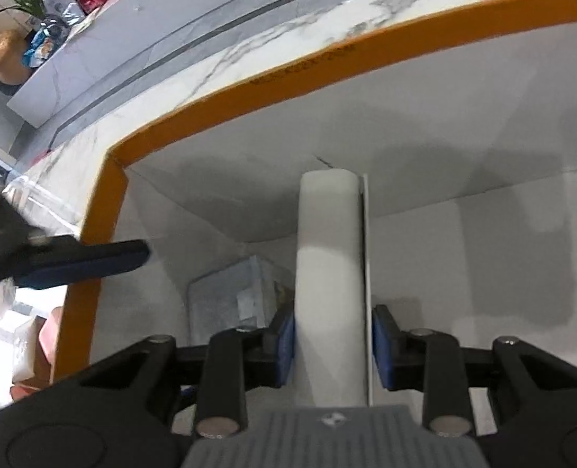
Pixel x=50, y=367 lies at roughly 0.29 m from the camera.
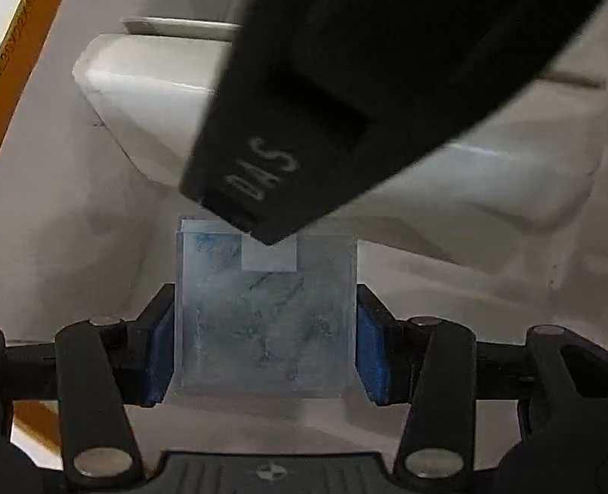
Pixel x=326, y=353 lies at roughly 0.13 m from the camera.
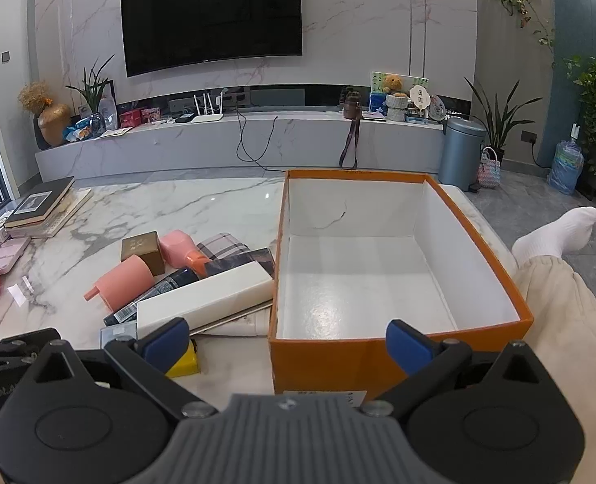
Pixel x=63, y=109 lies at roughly 1.73 m from the camera.
